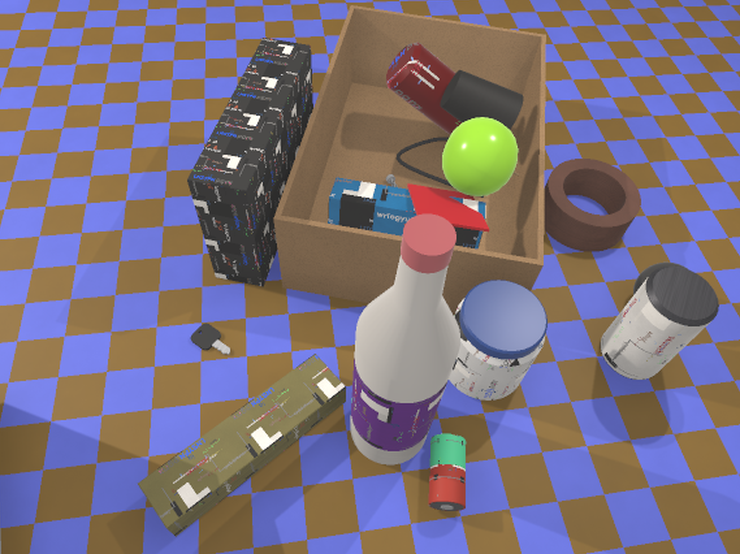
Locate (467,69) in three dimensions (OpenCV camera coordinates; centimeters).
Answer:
(13.7, -29.1, 81.6)

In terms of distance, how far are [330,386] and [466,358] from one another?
0.131 m

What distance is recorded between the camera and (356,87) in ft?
2.830

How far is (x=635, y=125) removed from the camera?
0.851 meters

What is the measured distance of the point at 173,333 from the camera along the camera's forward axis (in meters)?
0.620

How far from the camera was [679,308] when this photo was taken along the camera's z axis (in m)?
0.523

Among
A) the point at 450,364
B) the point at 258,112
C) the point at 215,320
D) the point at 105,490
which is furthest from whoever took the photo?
the point at 215,320

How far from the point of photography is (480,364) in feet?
1.749

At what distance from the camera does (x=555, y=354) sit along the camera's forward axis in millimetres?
628

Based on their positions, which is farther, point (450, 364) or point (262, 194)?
point (262, 194)

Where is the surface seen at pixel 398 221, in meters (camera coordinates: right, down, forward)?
(0.030, -0.059, 0.618)

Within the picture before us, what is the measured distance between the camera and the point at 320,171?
0.736 m

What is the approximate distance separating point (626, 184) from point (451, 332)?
43.4 centimetres

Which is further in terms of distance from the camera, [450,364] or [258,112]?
[258,112]

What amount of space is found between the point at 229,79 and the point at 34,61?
288 millimetres

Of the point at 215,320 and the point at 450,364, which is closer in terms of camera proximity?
the point at 450,364

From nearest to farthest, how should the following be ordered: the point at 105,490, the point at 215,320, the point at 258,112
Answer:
the point at 105,490
the point at 258,112
the point at 215,320

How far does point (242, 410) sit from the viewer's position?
53.7 cm

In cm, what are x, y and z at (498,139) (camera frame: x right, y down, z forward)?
(13.1, -14.0, 59.2)

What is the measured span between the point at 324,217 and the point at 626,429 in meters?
0.409

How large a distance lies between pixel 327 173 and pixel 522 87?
0.309 meters

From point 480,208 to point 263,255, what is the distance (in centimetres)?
23.8

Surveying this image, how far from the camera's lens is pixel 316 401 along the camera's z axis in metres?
0.546
